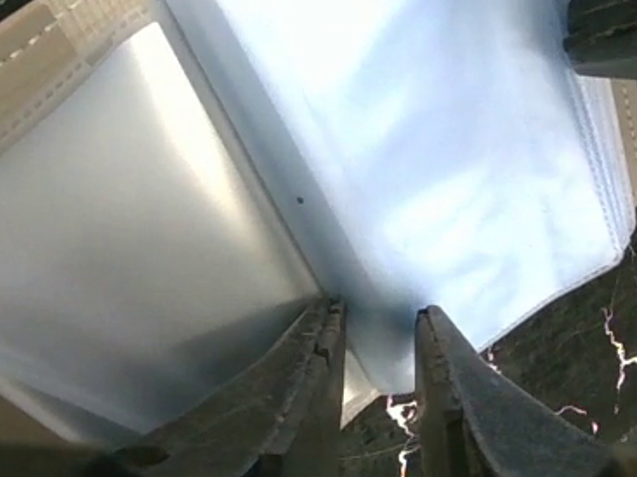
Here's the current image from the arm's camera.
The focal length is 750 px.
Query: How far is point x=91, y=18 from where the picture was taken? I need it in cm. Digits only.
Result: 11.2
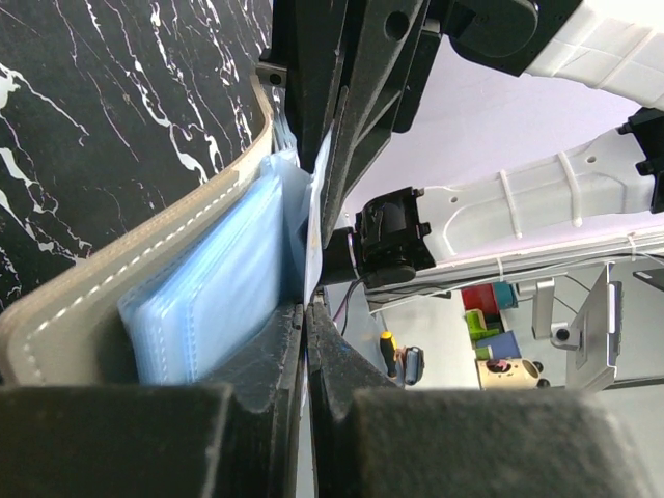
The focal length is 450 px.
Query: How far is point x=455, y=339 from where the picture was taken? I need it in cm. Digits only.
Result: 283.1
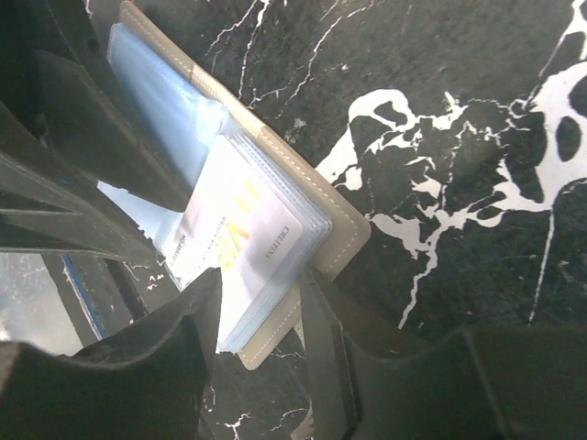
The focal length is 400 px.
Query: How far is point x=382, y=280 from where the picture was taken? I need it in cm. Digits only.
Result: 14.0
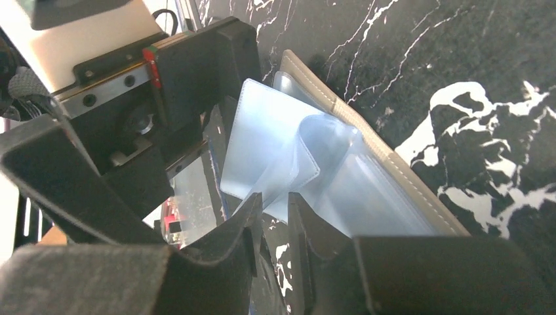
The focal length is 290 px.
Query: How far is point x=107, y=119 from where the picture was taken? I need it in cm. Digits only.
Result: 14.0
